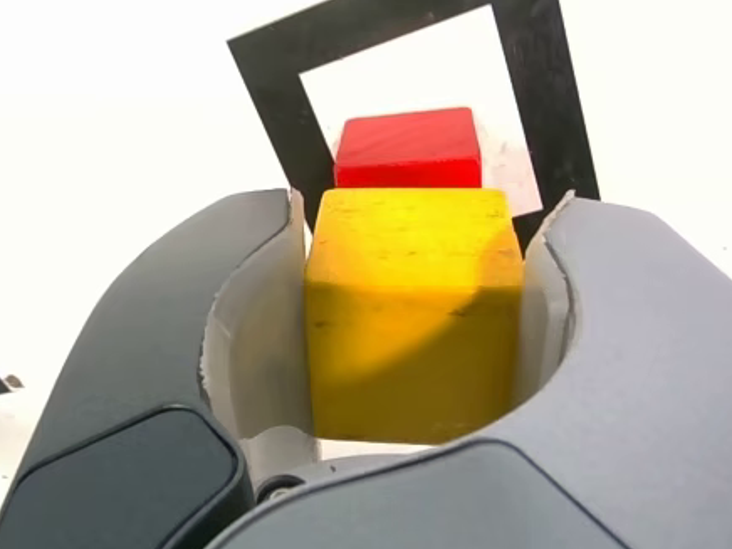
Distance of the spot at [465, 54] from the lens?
20 cm
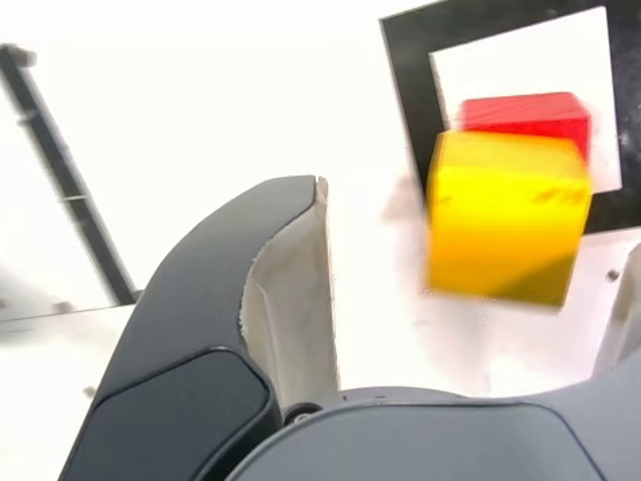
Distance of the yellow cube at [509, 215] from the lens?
14 cm
